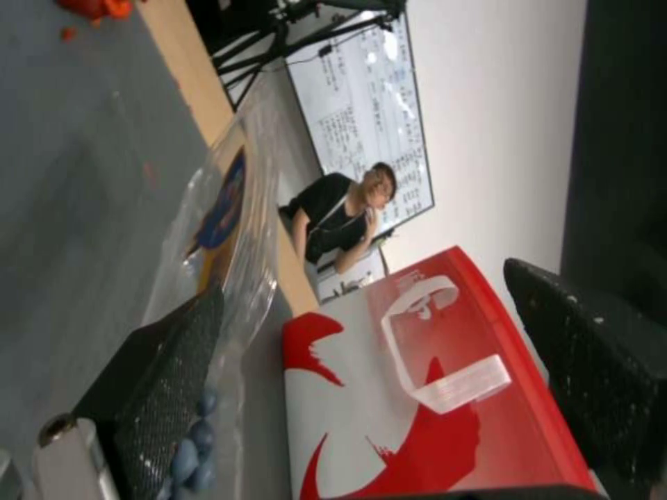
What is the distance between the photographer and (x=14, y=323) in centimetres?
15.2

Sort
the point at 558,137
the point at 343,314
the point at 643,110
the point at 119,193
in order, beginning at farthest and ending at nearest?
the point at 558,137 → the point at 643,110 → the point at 343,314 → the point at 119,193

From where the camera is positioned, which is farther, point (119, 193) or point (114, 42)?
point (114, 42)

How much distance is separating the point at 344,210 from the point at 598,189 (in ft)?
9.329

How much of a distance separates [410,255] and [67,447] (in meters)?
3.669

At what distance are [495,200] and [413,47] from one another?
159.4cm

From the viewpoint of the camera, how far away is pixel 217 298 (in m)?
0.113

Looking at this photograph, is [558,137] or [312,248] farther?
[558,137]

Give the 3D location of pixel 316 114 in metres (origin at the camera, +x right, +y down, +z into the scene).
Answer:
(-0.134, -0.830, 2.685)

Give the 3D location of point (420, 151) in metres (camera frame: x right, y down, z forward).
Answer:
(0.783, -0.696, 3.062)

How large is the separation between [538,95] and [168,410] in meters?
3.759

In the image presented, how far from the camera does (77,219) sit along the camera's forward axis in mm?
203

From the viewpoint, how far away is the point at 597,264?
3557 mm

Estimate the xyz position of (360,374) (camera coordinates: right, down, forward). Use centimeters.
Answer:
(3.4, 11.1, 41.4)

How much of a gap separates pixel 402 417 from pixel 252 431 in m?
0.158

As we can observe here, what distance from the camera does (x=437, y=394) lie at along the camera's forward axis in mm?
320

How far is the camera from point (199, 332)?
10.0cm

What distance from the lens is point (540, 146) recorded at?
336.0cm

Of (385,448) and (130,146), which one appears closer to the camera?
(130,146)

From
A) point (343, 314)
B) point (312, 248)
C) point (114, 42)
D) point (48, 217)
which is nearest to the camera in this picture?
point (48, 217)

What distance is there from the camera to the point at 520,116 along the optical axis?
3164 mm

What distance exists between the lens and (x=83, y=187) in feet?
0.707

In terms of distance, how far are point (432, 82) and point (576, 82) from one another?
1.469 meters
